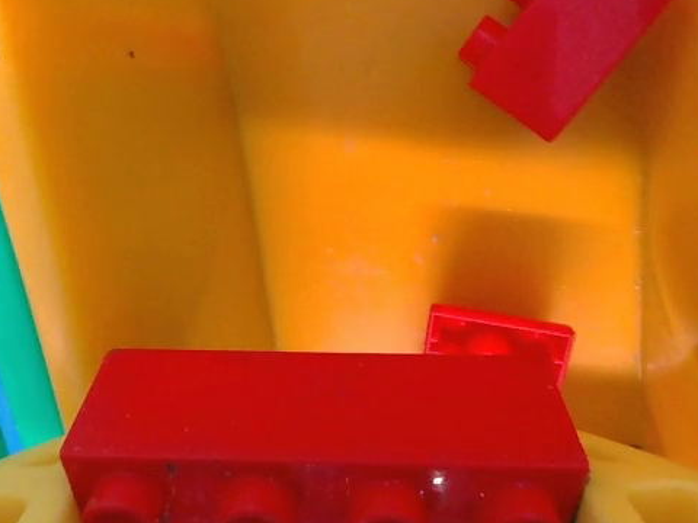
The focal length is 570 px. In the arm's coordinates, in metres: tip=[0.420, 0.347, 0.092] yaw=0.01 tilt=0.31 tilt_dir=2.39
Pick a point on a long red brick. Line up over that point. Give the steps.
Long red brick: pixel (322, 456)
Going straight down, the gripper lands at: (323, 462)
Error right in the picture ≈ 0.005 m
Error up in the picture ≈ 0.017 m
Picture right, in the arm's axes = (cos(yaw), sin(yaw)) = (cos(0.01), sin(0.01)) = (1.000, 0.010)
Picture up, in the arm's axes = (-sin(yaw), cos(yaw)) = (-0.010, 1.000)
Move = error right × picture right + error up × picture up = 0.005 × (1.000, 0.010) + 0.017 × (-0.010, 1.000) = (0.005, 0.017) m
Goal = tip + move = (0.420, 0.347) + (0.005, 0.017) = (0.425, 0.364) m
Distance to move = √(0.005² + 0.017²) = 0.018 m
Lined up before moving (within 0.02 m)? 0.018 < 0.02, so yes
